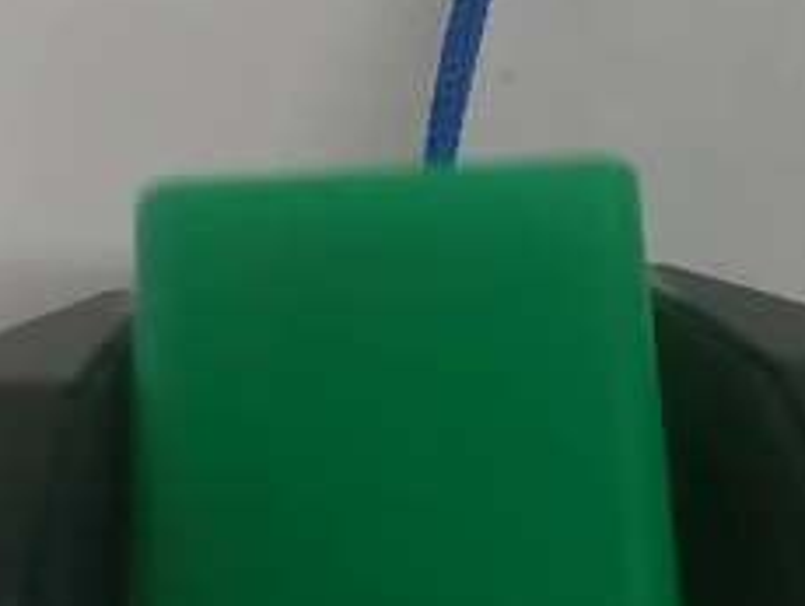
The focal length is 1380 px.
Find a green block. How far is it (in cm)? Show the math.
Location: (397, 425)
Edge pixels: (134, 430), (663, 430)
Span in the image = 663 - 134 = 529 px
Physical span: about 3.1 cm
Depth = focal length * physical span / span in the image = 1380 * 3.1 / 529 = 8.1 cm
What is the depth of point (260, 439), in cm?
7.9
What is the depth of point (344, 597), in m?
0.075
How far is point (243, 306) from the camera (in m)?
0.081
